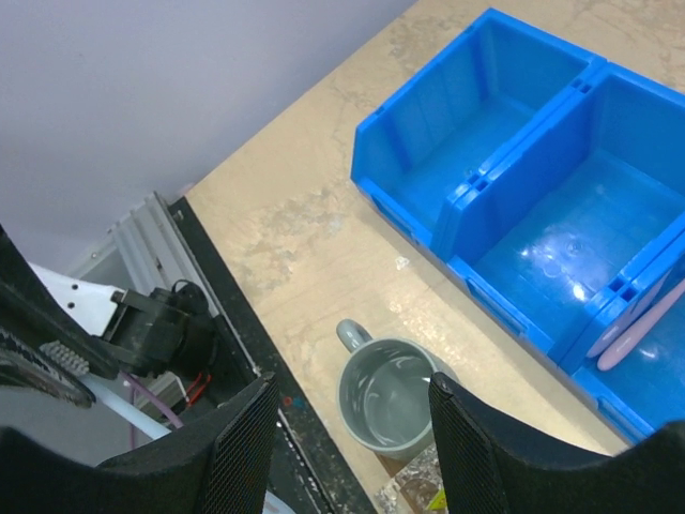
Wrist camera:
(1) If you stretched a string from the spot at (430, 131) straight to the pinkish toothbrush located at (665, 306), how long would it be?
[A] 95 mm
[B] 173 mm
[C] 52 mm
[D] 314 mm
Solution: D
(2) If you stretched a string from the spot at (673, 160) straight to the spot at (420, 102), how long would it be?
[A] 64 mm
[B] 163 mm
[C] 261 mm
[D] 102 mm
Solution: C
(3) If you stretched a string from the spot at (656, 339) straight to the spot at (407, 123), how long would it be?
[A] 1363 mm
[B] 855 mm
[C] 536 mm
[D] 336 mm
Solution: D
